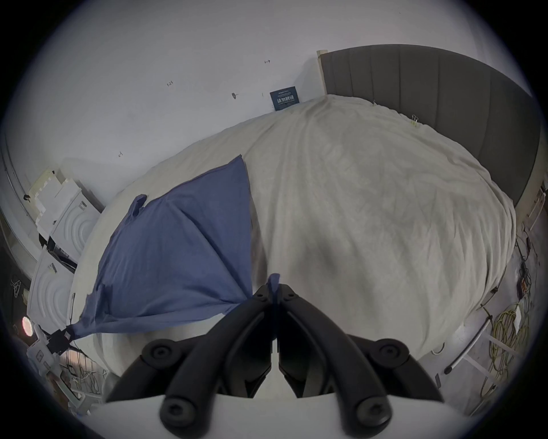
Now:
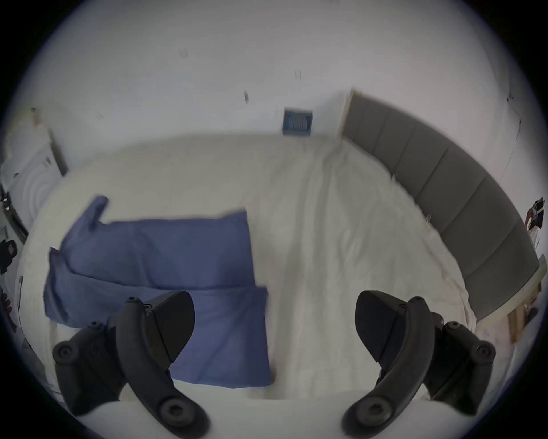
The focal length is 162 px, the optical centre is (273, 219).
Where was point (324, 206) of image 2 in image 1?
[305, 136]
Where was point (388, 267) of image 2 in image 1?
[375, 159]
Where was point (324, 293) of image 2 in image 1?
[308, 185]
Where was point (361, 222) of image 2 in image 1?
[341, 136]
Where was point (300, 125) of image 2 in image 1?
[288, 100]
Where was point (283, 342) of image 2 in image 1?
[273, 226]
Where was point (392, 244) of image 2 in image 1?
[376, 143]
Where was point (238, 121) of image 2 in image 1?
[234, 115]
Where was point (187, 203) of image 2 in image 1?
[202, 172]
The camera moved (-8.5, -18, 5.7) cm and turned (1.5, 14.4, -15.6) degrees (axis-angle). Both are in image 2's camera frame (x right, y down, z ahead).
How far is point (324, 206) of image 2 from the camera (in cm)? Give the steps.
Same point in image 1: (305, 136)
Lens distortion: too large to triangulate
Estimated depth ≈ 40.1 cm
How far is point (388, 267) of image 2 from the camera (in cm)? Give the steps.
Same point in image 1: (375, 159)
Lens distortion: too large to triangulate
Estimated depth ≈ 29.6 cm
